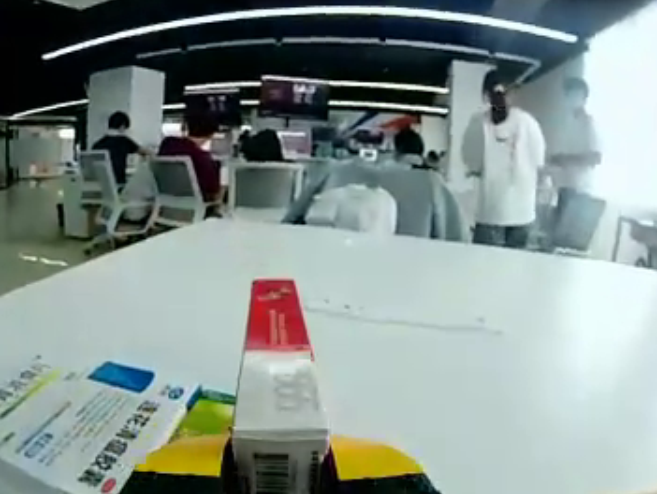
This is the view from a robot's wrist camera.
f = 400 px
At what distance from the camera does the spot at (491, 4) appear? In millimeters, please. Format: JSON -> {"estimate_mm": 3641}
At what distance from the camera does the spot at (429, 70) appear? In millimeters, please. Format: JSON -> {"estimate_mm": 5578}
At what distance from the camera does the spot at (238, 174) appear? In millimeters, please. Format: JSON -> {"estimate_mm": 2296}
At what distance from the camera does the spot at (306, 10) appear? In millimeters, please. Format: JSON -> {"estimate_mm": 3855}
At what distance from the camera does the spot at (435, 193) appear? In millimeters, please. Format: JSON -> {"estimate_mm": 1400}
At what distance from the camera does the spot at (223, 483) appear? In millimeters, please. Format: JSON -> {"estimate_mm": 78}
